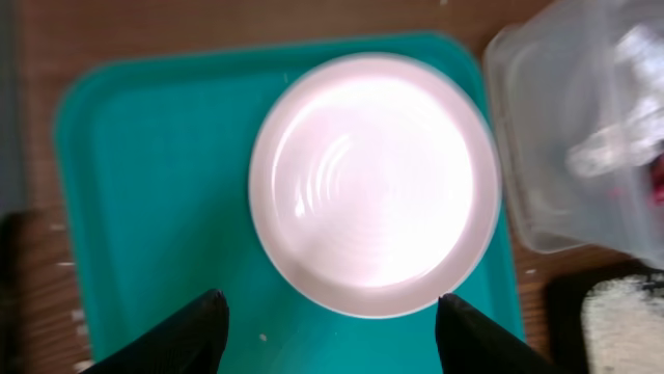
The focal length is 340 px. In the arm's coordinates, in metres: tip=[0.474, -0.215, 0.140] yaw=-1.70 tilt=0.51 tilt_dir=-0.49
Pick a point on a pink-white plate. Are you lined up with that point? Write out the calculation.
Pink-white plate: at (375, 178)
Spot straight below the gripper: (292, 238)
Gap right in the image ≈ 0.062 m
Gap up in the image ≈ 0.043 m
Image right, in the arm's axes = (cos(yaw), sin(yaw)) = (cos(-1.70), sin(-1.70)) = (-0.129, -0.992)
Image up, in the arm's axes = (-sin(yaw), cos(yaw)) = (0.992, -0.129)
Move = gap right × image right + gap up × image up = 0.062 × (-0.129, -0.992) + 0.043 × (0.992, -0.129) = (0.035, -0.067) m
Target = tip + move = (0.474, -0.215) + (0.035, -0.067) = (0.509, -0.282) m
Length of the move = √(0.035² + (-0.067)²) = 0.076 m
Lined up (within 0.02 m)? 0.076 ≥ 0.02, so no
